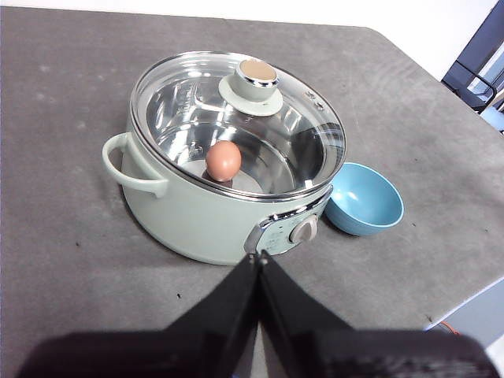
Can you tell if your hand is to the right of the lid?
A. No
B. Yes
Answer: A.
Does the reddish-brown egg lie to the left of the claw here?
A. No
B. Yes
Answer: B.
